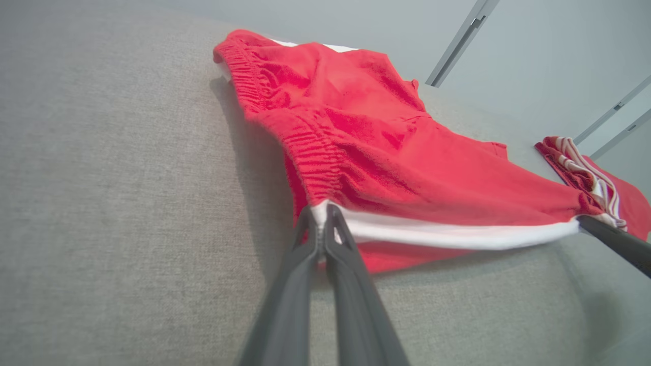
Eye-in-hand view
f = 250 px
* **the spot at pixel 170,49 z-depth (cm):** 22.2
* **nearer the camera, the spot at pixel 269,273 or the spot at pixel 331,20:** spot at pixel 269,273
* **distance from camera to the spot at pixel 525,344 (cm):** 17.1
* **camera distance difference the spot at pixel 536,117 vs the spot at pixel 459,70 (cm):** 20.5
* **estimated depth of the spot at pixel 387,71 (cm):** 32.2
